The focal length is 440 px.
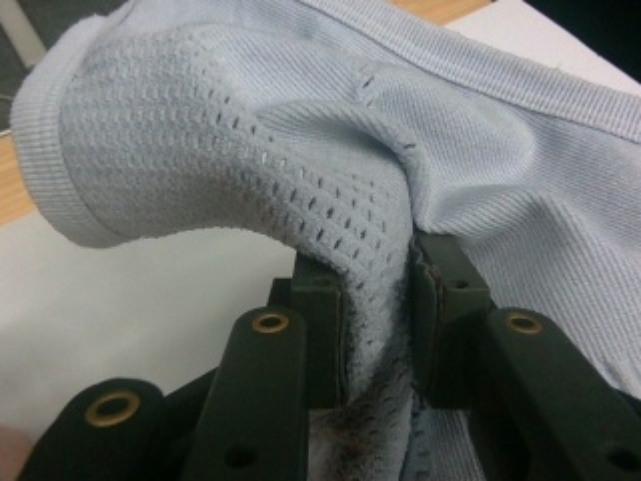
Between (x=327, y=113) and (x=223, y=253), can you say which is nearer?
(x=327, y=113)

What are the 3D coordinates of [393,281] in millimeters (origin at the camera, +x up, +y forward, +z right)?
(-9, 93, 16)

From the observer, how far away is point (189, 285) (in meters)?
0.289

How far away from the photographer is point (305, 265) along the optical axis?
9.0 centimetres

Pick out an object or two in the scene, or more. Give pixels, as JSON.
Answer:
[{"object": "sock", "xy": [529, 181]}]

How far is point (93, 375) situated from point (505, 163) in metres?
0.249

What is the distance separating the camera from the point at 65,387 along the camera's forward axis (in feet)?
0.824

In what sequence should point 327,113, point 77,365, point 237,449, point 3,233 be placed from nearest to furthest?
1. point 237,449
2. point 327,113
3. point 77,365
4. point 3,233

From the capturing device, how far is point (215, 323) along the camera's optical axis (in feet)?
0.914

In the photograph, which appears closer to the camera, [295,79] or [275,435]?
[275,435]

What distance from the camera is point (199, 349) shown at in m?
0.270

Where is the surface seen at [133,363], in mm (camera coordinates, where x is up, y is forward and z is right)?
(-74, 262, -112)

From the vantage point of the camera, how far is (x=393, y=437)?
0.096 meters

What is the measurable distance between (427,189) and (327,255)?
0.035 metres

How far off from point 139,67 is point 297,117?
0.036 meters

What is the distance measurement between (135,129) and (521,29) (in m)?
0.509

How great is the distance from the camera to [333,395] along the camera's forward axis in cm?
8.4

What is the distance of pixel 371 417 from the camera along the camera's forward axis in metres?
0.095
